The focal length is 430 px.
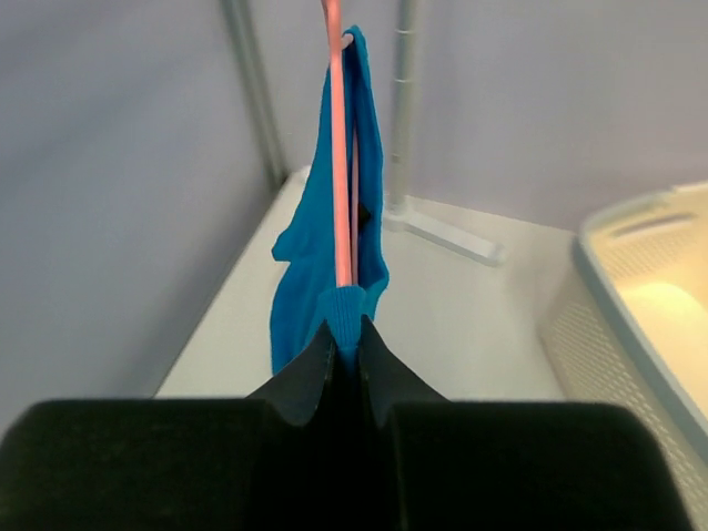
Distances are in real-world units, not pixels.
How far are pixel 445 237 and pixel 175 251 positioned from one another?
0.393 meters

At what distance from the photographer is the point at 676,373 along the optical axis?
1.749ft

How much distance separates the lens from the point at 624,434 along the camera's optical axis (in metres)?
0.032

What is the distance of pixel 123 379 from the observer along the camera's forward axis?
555mm

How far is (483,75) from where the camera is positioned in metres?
0.529

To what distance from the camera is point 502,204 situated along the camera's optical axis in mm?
683

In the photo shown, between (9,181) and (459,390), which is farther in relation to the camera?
(459,390)

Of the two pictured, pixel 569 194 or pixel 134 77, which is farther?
pixel 569 194

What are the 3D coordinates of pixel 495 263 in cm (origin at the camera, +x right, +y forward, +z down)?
(21.0, 64.2, -0.3)

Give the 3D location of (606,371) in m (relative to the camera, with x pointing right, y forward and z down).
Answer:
(0.251, 0.425, 0.106)

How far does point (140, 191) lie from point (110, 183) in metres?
0.045

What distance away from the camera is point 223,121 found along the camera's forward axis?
0.619 m

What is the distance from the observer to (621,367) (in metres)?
0.399

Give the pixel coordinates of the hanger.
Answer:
[339, 166]

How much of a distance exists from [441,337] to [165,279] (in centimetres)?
38.1

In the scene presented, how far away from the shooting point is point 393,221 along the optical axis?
0.689 meters

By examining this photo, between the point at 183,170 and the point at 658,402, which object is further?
the point at 183,170

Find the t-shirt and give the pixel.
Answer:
(330,261)

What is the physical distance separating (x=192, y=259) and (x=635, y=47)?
0.605 meters
